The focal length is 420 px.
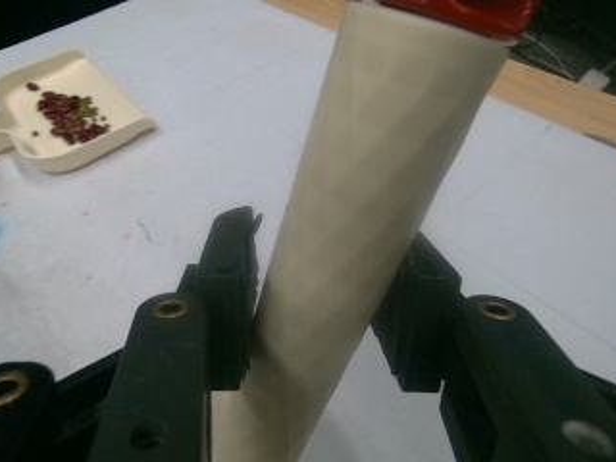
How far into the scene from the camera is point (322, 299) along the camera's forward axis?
77 millimetres

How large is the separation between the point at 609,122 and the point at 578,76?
4.614 feet

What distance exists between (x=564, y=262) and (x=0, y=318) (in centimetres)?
33.8

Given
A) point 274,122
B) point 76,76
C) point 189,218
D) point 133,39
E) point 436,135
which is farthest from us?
point 133,39

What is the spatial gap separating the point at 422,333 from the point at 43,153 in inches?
14.52

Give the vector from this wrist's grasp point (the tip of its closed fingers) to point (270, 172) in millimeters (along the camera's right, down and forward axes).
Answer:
(-28, -50, 200)

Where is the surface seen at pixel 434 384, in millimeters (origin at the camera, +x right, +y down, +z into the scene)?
(24, 29, 82)

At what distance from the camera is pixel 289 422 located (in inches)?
3.75

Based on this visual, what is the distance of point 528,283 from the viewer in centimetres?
24.7

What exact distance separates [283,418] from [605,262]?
0.783ft

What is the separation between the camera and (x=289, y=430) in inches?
3.81

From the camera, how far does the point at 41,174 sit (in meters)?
0.32

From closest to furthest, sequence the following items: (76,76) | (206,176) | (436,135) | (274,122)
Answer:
(436,135)
(206,176)
(274,122)
(76,76)

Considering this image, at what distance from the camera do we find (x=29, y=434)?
47 millimetres

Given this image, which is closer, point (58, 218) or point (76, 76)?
point (58, 218)

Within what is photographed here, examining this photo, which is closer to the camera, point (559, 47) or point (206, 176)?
point (206, 176)

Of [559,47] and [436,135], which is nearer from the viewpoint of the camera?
[436,135]

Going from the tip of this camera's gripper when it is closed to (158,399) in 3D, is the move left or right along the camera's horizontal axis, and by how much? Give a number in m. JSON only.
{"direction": "left", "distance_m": 0.018}

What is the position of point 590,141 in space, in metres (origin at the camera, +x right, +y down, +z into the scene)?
(0.205, -0.065, 0.320)

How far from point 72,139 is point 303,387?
0.34 m

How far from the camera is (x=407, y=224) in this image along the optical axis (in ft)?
0.24

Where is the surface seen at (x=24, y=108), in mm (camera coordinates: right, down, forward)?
(-276, -119, 384)

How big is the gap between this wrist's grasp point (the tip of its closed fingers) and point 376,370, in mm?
128

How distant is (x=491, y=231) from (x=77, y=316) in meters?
0.26

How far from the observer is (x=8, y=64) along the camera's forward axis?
443mm

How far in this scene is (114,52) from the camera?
44.6 centimetres

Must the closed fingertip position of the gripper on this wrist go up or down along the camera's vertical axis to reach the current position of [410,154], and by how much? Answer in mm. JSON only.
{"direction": "up", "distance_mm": 18}
